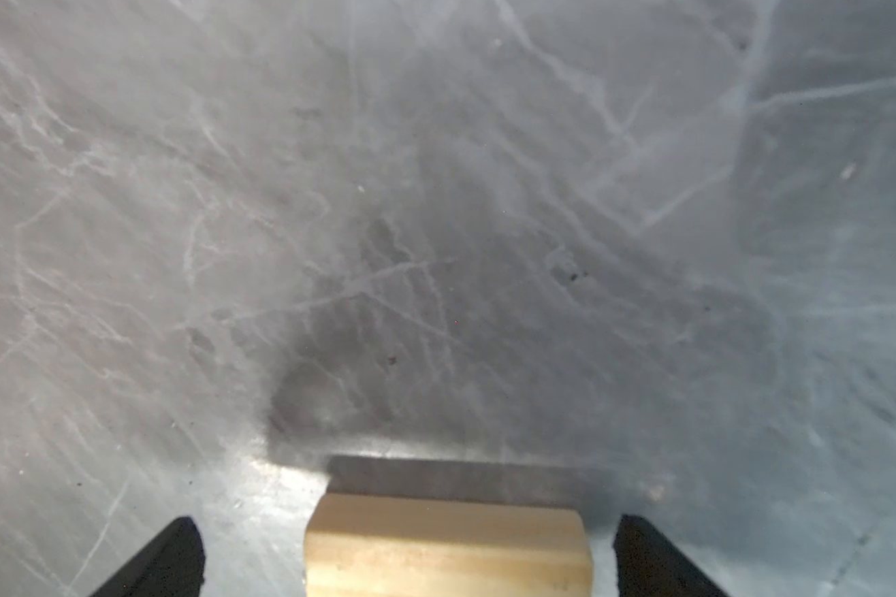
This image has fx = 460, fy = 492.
Give me the range from the camera to the short block @ (448, 587).
Answer:
92mm
lateral offset of the short block @ (448, 587) from the gripper fingers?
Answer:
right 9mm
